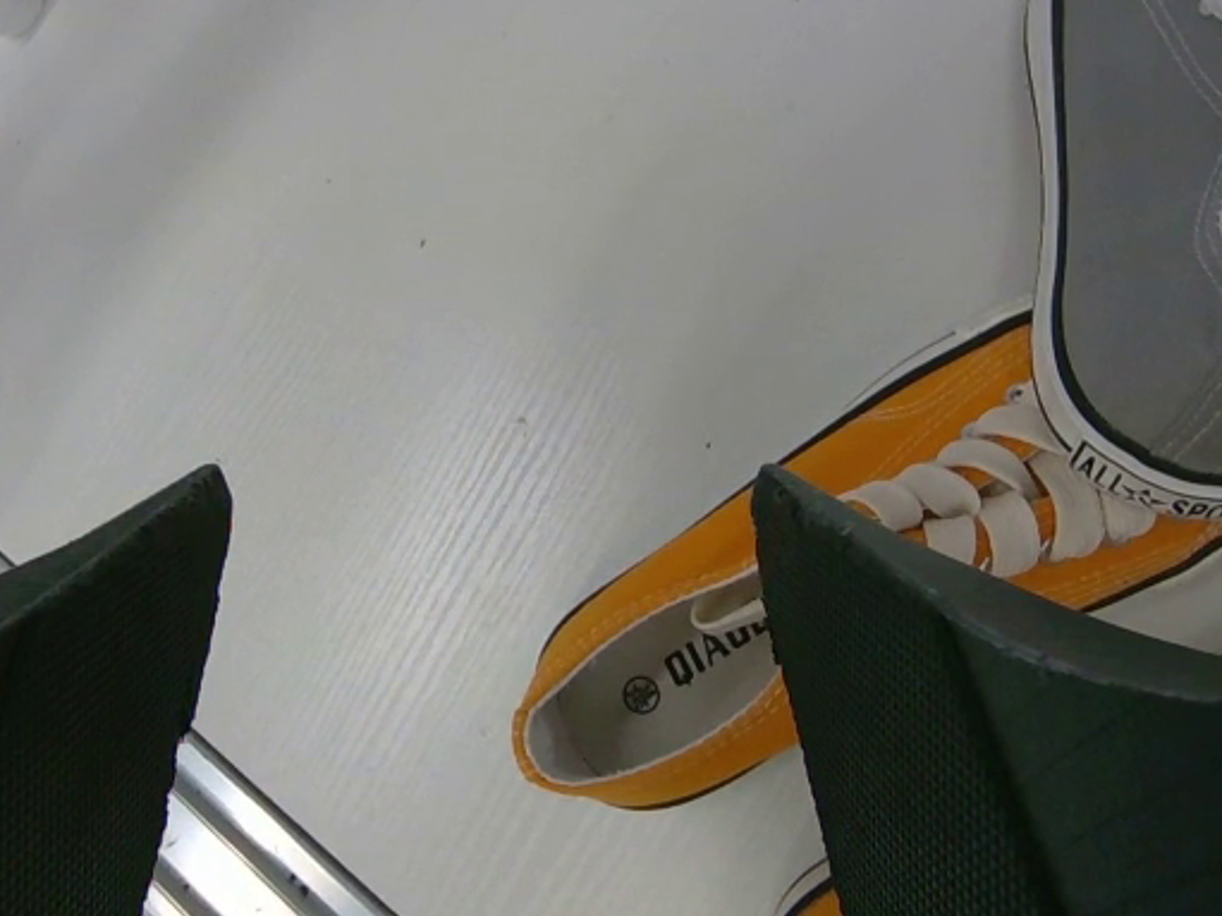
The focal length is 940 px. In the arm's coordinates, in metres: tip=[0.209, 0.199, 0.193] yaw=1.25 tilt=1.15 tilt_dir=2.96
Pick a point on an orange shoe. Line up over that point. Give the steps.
Orange shoe: at (654, 704)
Spot straight below the gripper: (643, 548)
Offset right in the picture ≈ -0.001 m
Offset up in the picture ≈ -0.047 m
Picture right, in the arm's axes = (cos(yaw), sin(yaw)) = (cos(1.25), sin(1.25)) = (0.315, 0.949)
Picture up, in the arm's axes = (-sin(yaw), cos(yaw)) = (-0.949, 0.315)
Move = offset right × picture right + offset up × picture up = -0.001 × (0.315, 0.949) + (-0.047) × (-0.949, 0.315) = (0.044, -0.016) m
Target = tip + move = (0.209, 0.199) + (0.044, -0.016) = (0.253, 0.183) m
Length of the move = √(0.044² + (-0.016)²) = 0.047 m
Lined up already (within 0.02 m)? 0.047 ≥ 0.02, so no
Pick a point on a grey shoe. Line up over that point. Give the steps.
Grey shoe: at (1149, 34)
Spot straight below the gripper: (643, 548)
Offset right in the picture ≈ 0.148 m
Offset up in the picture ≈ 0.128 m
Picture right, in the arm's axes = (cos(yaw), sin(yaw)) = (cos(1.25), sin(1.25)) = (0.315, 0.949)
Picture up, in the arm's axes = (-sin(yaw), cos(yaw)) = (-0.949, 0.315)
Move = offset right × picture right + offset up × picture up = 0.148 × (0.315, 0.949) + 0.128 × (-0.949, 0.315) = (-0.075, 0.181) m
Target = tip + move = (0.209, 0.199) + (-0.075, 0.181) = (0.134, 0.380) m
Length of the move = √((-0.075)² + 0.181²) = 0.196 m
Lined up already (within 0.02 m)? 0.196 ≥ 0.02, so no
